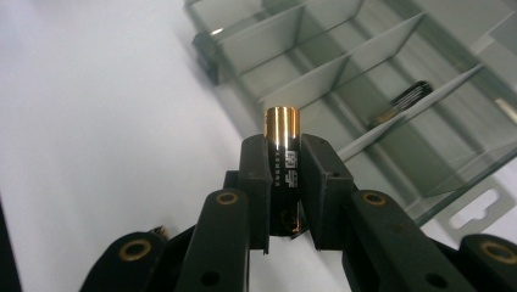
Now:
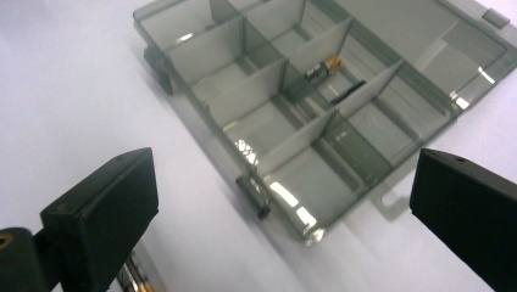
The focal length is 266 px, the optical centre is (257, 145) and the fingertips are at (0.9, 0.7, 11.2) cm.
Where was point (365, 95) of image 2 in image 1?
[430, 102]
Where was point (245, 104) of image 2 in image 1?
[297, 100]
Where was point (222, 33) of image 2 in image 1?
[278, 22]
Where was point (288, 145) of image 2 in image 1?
[351, 149]
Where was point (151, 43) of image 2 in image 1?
[202, 29]
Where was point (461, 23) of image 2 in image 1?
out of view
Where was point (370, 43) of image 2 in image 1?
[440, 42]
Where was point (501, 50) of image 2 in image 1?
out of view
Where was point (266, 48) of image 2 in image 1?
[322, 41]
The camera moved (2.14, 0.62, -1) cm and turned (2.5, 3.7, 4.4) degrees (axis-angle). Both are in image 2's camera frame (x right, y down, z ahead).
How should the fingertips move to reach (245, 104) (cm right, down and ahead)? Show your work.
Same point in image 1: (297, 100)
Lens distortion: small
With the camera's turn undone = (297, 100) rotated by (-2.5, -3.7, -4.4) degrees = (276, 110)
Shift in x = 276 - 245 = 31 px
Pixels from centre = 276 - 257 = 19 px
Depth = (focal length * move right - pixels from centre * move ahead) / shift = (266 * 2.14 - 19 * (-1)) / 31 = (569.24 - (-19)) / 31 = 588.24 / 31 = 19.0 cm
Right of the camera = (x - centre x) * depth / focal length = (245 - 257) * 19.0 / 266 = -0.9 cm
Down from the camera = (y - centre y) * depth / focal length = (104 - 145) * 19.0 / 266 = -2.9 cm
Offset = (right, down, depth) - fingertips = (-0.9, -2.9, 19.0) - (0.9, 0.7, 11.2) = (-1.8, -3.6, 7.8) cm
Is that point where the fingertips would close? no
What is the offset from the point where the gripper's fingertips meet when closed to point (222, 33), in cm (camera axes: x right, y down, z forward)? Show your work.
Same point in image 1: (278, 22)
Lens distortion: small
With the camera's turn undone = (278, 22) rotated by (-2.5, -3.7, -4.4) degrees = (252, 35)
Shift in x = 252 - 222 = 30 px
Pixels from centre = 252 - 257 = -5 px
Depth = (focal length * move right - pixels from centre * move ahead) / shift = (266 * 2.14 - (-5) * (-1)) / 30 = (569.24 - 5) / 30 = 564.24 / 30 = 18.8 cm
Right of the camera = (x - centre x) * depth / focal length = (222 - 257) * 18.8 / 266 = -2.5 cm
Down from the camera = (y - centre y) * depth / focal length = (33 - 145) * 18.8 / 266 = -7.9 cm
Offset = (right, down, depth) - fingertips = (-2.5, -7.9, 18.8) - (0.9, 0.7, 11.2) = (-3.4, -8.6, 7.6) cm
Is that point where the fingertips would close? no
